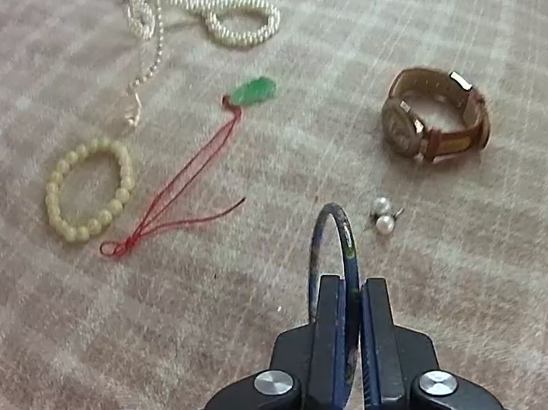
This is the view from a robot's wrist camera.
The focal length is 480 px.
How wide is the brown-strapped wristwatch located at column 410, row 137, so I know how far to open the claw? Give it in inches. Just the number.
2.3

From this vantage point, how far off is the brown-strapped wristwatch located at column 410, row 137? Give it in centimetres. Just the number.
24.6

